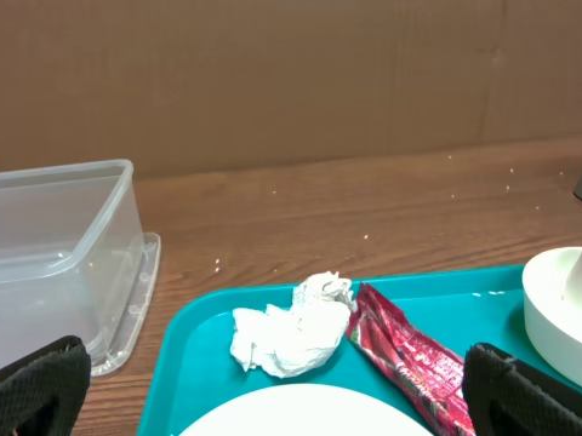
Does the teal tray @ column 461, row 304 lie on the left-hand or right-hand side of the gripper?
Easy: right.
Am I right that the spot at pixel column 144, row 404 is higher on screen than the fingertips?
No.
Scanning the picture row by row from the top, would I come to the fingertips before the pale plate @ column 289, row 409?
Yes.
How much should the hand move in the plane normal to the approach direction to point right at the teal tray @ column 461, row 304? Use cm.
Move the gripper 15.3 cm right and 13.5 cm down.
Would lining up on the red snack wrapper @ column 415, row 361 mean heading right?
Yes.
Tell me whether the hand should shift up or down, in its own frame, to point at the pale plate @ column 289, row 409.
Shift down.
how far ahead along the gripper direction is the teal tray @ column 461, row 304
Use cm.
Around 19.1 cm to go.
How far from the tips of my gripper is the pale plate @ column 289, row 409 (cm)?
It's 16.8 cm.
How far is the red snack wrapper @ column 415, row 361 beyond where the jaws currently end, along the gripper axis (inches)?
Close to 4.7 in.
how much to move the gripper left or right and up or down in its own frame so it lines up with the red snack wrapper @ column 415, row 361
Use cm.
It's 9.1 cm right and 12.6 cm down.
